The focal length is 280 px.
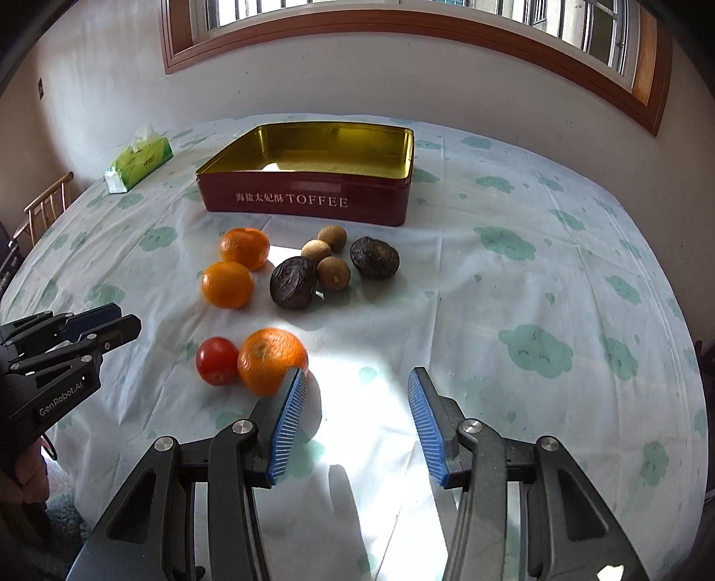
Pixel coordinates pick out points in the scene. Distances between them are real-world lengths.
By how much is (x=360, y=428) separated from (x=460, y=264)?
16.0 centimetres

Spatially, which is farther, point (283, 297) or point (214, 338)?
point (283, 297)

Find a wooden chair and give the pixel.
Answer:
[44,204]

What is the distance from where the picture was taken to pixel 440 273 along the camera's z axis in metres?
0.220

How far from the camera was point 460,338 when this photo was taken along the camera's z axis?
183 millimetres

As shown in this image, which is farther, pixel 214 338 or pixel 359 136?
pixel 359 136

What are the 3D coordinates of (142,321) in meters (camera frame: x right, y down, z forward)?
(-0.186, 0.016, 0.186)

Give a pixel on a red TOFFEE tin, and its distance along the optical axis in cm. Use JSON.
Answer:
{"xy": [304, 200], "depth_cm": 24.9}

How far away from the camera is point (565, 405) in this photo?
14.8 cm

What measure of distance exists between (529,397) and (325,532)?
0.505 ft

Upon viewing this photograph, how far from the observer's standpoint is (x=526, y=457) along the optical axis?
0.201 feet

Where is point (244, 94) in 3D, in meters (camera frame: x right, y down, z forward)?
(-0.342, -0.635, 0.608)

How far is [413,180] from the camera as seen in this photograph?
0.319m

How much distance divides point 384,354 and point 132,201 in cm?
46.7

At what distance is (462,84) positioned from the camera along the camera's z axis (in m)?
0.464

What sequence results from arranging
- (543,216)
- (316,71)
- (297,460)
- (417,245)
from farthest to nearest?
1. (316,71)
2. (543,216)
3. (417,245)
4. (297,460)

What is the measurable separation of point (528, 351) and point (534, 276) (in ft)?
0.288

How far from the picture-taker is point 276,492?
4.79 inches

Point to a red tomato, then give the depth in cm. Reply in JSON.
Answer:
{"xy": [216, 362], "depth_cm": 14.5}

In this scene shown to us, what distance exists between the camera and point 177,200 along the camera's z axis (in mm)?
301
